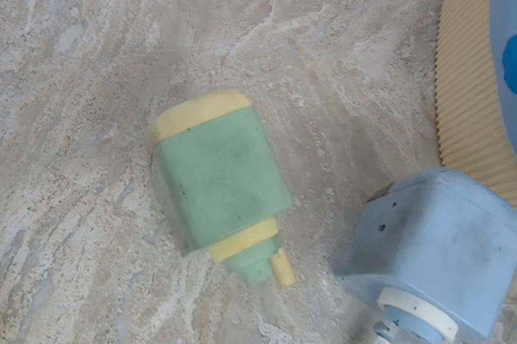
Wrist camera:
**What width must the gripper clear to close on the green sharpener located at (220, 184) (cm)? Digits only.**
5.0

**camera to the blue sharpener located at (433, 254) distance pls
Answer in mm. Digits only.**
203

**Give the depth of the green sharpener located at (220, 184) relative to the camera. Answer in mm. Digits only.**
202

